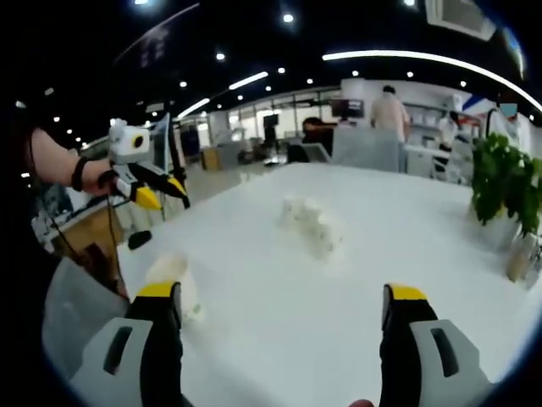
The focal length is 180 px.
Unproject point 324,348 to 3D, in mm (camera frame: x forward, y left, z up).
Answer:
(176, -59, -186)

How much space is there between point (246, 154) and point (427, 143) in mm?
5163

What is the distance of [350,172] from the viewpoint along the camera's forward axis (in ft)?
3.075

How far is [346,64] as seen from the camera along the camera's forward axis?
10.447 feet

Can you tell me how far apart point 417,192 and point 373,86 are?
455.8cm

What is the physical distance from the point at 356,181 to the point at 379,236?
44.6 centimetres

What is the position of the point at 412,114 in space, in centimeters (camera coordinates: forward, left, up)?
(305.3, -321.6, 225.3)

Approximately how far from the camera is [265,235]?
45.3 centimetres

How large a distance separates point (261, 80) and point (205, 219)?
17.229 feet

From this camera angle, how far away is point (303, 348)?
0.181m

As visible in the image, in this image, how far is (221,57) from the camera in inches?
90.96

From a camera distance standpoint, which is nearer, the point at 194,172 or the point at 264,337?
the point at 264,337

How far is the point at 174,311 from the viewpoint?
0.070m

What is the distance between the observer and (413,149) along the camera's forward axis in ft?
6.521

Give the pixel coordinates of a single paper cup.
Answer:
(173, 278)

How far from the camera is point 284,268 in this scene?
13.23 inches

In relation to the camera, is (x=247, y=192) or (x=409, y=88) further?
(x=409, y=88)

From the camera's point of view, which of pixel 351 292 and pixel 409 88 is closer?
pixel 351 292
